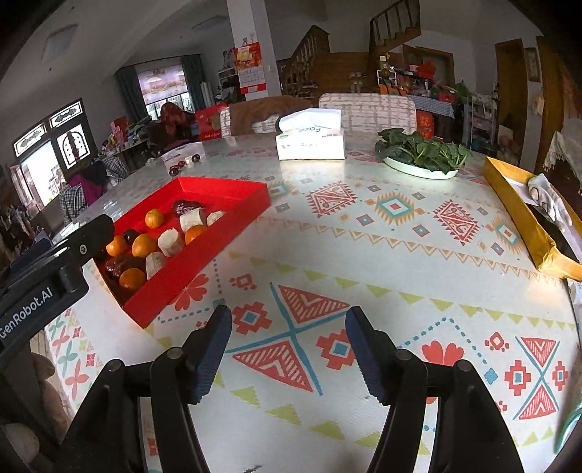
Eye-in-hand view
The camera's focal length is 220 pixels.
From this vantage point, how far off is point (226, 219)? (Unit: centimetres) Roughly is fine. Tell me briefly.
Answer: 24 cm or so.
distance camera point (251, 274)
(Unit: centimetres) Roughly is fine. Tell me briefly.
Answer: Point (251, 274) sits about 22 cm away.
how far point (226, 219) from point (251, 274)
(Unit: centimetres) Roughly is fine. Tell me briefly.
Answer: Straight line: 7 cm.
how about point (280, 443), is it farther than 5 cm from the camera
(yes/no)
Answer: yes
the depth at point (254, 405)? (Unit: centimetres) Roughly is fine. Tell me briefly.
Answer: Maybe 12 cm.
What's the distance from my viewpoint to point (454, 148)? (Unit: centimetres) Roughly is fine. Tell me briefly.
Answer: 29 cm.
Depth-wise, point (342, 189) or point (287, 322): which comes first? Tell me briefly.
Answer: Point (287, 322) is in front.
